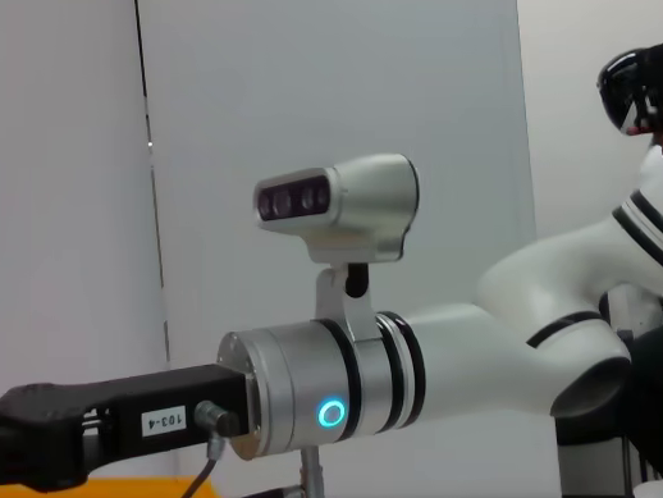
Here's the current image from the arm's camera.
The point at x=17, y=31 appears at a camera distance of 64.4 cm.
The photo places the point at x=337, y=53 at a depth of 78.0 cm.
The distance from the camera to the point at x=67, y=86 is 70.5 cm.
The camera is separated from the point at x=86, y=283 by 71.1 cm.
The camera sees the point at x=547, y=424 at a depth of 74.4 cm.
The point at x=547, y=424 lies at a distance from the point at x=17, y=31 of about 58.5 cm.
